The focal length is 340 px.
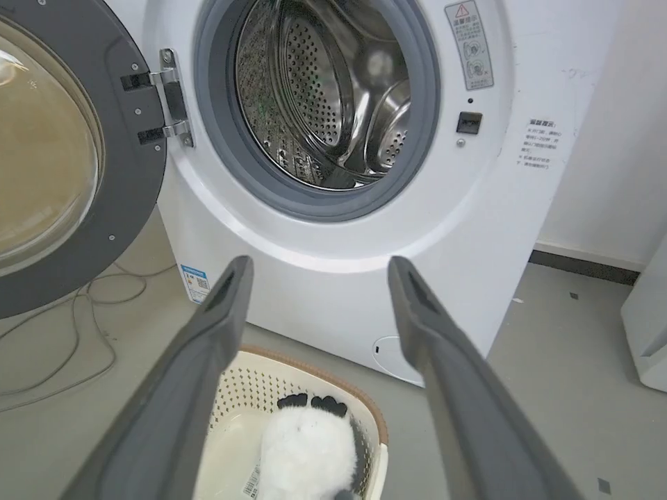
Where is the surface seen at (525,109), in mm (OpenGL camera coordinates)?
(179, 132, -322)

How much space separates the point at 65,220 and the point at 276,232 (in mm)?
296

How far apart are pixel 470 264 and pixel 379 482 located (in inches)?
10.70

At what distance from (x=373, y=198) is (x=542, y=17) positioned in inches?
9.70

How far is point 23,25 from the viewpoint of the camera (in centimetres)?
32.8

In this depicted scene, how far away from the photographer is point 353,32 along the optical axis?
0.69 metres

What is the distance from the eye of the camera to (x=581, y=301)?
32.74 inches

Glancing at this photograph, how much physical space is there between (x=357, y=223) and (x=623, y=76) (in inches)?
24.39

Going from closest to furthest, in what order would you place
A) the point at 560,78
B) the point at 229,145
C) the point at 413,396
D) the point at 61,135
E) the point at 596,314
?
the point at 560,78, the point at 61,135, the point at 229,145, the point at 413,396, the point at 596,314

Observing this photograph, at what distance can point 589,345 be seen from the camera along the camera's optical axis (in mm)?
727

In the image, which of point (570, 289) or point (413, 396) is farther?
point (570, 289)

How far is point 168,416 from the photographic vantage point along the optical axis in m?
0.06

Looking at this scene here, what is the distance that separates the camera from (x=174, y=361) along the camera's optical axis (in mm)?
72

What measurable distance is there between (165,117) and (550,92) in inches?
19.18

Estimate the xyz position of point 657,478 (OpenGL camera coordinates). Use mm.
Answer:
(496, -350, -517)

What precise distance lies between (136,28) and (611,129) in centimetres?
88.3

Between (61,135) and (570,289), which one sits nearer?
(61,135)

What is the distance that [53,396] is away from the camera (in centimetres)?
60.7

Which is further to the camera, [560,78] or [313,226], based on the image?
[313,226]

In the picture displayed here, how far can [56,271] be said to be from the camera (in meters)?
0.45

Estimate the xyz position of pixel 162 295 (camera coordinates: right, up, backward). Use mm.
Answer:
(-433, -114, -835)

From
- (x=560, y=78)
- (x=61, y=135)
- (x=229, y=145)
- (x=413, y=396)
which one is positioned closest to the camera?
(x=560, y=78)

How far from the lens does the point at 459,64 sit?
0.34 meters
